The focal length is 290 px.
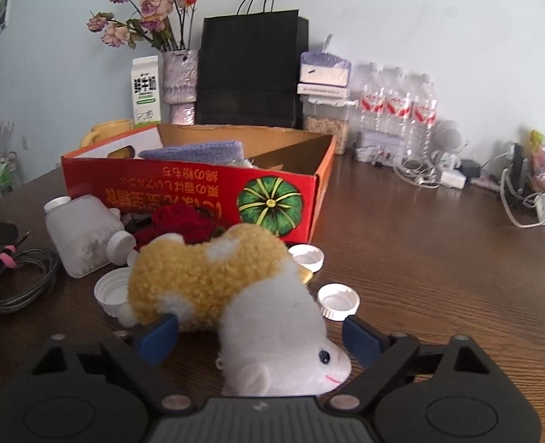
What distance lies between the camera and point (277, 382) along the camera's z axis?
0.329ft

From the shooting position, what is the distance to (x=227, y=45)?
59.0cm

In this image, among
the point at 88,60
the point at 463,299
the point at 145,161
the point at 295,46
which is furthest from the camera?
the point at 88,60

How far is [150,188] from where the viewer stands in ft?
0.90

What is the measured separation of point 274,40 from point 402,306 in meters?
0.59

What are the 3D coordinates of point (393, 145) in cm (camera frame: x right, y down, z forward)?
(25.2, -16.2, 54.7)

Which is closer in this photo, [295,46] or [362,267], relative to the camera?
[362,267]

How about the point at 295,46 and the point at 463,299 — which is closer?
the point at 463,299

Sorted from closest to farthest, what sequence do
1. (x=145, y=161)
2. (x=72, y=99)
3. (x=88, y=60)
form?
(x=145, y=161) < (x=88, y=60) < (x=72, y=99)

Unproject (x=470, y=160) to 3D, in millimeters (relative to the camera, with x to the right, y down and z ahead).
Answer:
(494, -165, 583)

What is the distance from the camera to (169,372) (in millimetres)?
139

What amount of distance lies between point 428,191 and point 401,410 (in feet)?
1.61

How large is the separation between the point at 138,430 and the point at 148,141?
0.51m

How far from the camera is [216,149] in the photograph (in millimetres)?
258

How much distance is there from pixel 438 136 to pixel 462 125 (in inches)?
3.71

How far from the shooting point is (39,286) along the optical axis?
0.562ft

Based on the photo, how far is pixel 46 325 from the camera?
0.15m

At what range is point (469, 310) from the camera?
0.20 meters

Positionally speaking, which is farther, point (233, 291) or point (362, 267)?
point (362, 267)

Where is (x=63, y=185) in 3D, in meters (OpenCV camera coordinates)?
(-0.369, -0.075, 0.411)

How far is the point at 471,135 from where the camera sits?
57.3cm

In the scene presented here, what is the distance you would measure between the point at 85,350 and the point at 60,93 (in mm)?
1402

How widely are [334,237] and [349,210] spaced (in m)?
0.07
